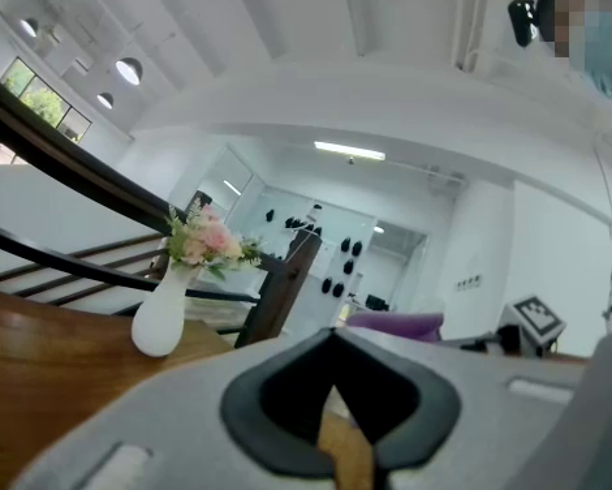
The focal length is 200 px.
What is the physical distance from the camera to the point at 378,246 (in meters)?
4.506

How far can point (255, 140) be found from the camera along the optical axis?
3.931 m

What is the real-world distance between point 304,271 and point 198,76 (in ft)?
16.155

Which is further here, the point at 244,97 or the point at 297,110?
the point at 244,97

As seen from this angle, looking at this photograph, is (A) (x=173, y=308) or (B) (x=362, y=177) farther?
(B) (x=362, y=177)

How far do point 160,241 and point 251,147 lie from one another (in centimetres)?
292.0

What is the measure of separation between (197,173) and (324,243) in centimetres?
270.3

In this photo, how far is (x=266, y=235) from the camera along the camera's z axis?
166.65 inches

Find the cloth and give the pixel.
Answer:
(396, 325)

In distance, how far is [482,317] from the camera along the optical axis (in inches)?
45.54

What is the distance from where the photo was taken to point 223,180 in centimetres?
385.9

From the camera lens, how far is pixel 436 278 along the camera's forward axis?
2.965 metres

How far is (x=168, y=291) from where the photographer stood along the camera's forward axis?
37.4 centimetres

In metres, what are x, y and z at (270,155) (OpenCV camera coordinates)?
(-0.877, -2.105, 4.389)

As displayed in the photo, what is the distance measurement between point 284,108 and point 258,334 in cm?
241.0

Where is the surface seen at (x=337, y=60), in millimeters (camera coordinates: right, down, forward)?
(402, -2688, 2170)

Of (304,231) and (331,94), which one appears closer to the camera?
(304,231)

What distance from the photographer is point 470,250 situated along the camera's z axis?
1884mm
